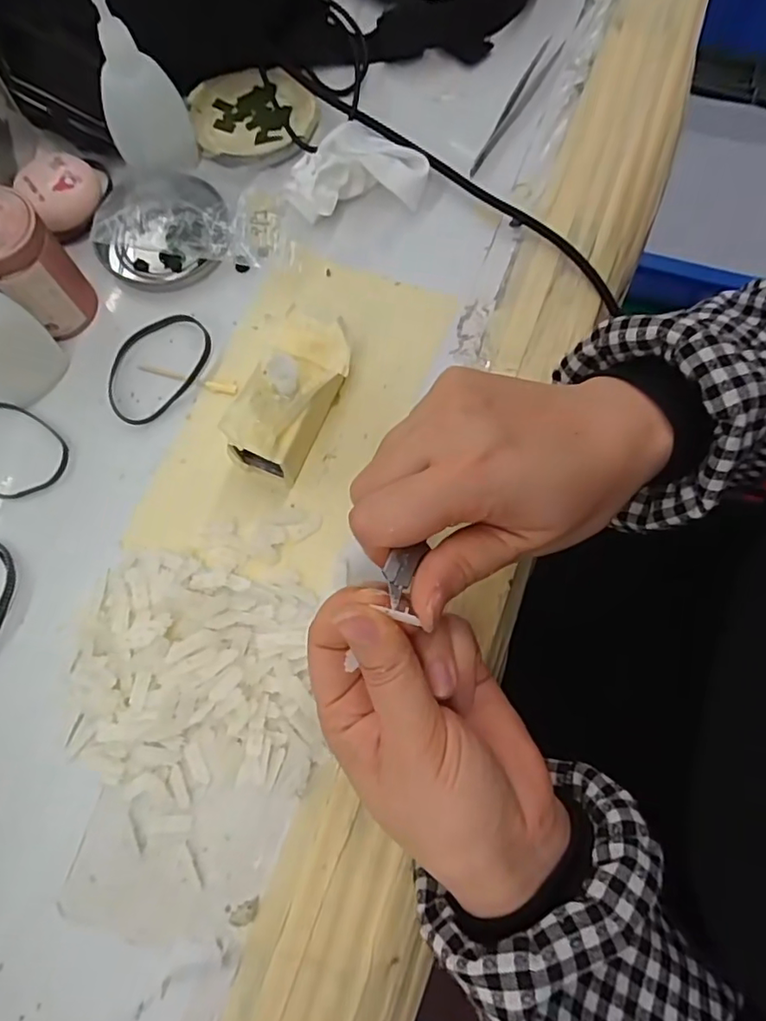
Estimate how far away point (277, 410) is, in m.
0.28
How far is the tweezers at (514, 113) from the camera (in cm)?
36.8
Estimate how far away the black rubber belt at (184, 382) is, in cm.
32.4
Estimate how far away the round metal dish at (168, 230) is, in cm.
33.7
